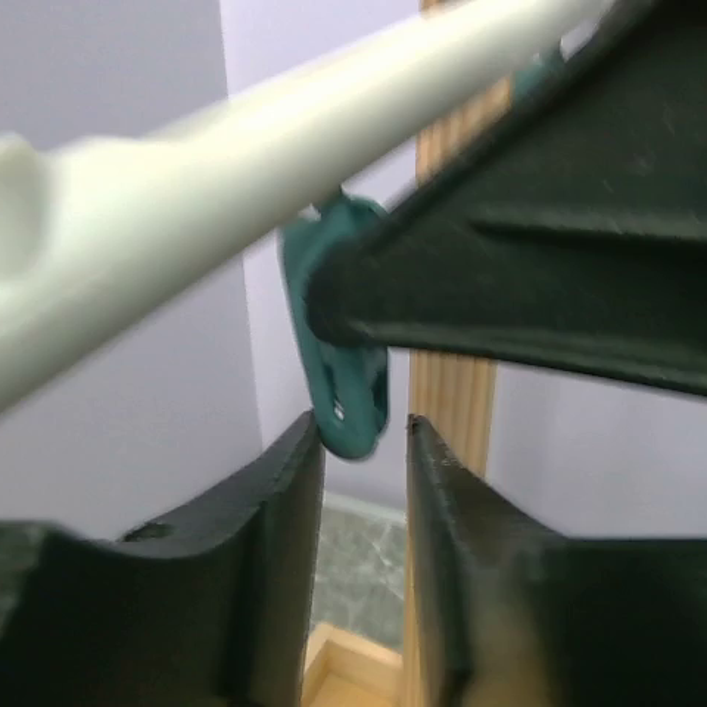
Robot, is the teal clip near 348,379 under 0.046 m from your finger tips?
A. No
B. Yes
B.
